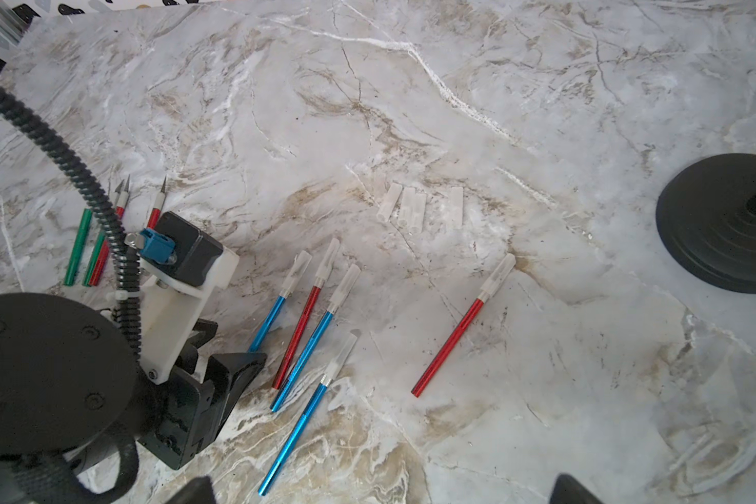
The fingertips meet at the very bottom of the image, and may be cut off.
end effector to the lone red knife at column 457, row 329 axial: 18.9 cm
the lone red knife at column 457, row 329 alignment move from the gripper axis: 6.1 cm to the right / 6.4 cm down
